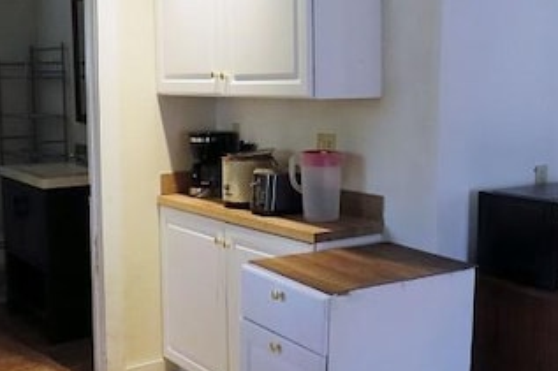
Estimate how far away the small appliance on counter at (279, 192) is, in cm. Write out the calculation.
Endpoints: (251, 194), (300, 194)
Actual size ≈ 19.2 cm
Size in pixels = 300 − 251 = 49 px
Focal length ≈ 770 px
Depth = focal length × actual size / size in pixels = 770 × 19.2 / 49 = 301.7 cm
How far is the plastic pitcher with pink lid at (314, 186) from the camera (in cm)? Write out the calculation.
Endpoints: (314, 149), (314, 222)
Actual size ≈ 27.2 cm
Size in pixels = 222 − 149 = 73 px
Depth = focal length × actual size / size in pixels = 770 × 27.2 / 73 = 286.9 cm
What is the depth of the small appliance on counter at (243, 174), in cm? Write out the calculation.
Endpoints: (248, 150), (247, 207)
Actual size ≈ 23.1 cm
Size in pixels = √((248 − 247)² + (207 − 150)²) = 57 px
Depth = focal length × actual size / size in pixels = 770 × 23.1 / 57 = 312.1 cm
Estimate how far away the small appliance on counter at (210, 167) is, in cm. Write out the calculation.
Endpoints: (214, 130), (214, 194)
Actual size ≈ 29.1 cm
Size in pixels = 194 − 130 = 64 px
Depth = focal length × actual size / size in pixels = 770 × 29.1 / 64 = 350.1 cm
